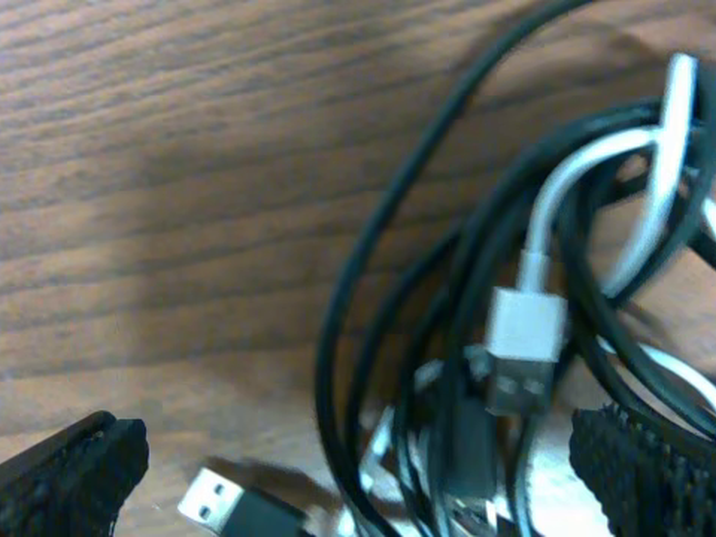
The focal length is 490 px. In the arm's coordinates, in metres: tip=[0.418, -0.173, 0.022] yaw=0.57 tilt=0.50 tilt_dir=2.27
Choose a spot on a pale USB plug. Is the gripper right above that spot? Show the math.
Pale USB plug: at (231, 509)
Spot straight below the gripper: (361, 408)
Error right in the picture ≈ -0.033 m
Error up in the picture ≈ -0.026 m
Picture right, in the arm's axes = (cos(yaw), sin(yaw)) = (cos(0.57), sin(0.57)) = (0.842, 0.540)
Picture up, in the arm's axes = (-sin(yaw), cos(yaw)) = (-0.540, 0.842)
Move = error right * picture right + error up * picture up = -0.033 * (0.842, 0.540) + (-0.026) * (-0.540, 0.842) = (-0.014, -0.040) m
Target = tip + move = (0.418, -0.173) + (-0.014, -0.040) = (0.404, -0.213) m
Distance to move = sqrt((-0.014)^2 + (-0.040)^2) = 0.042 m
Lined up (within 0.02 m)? 0.042 >= 0.02, so no
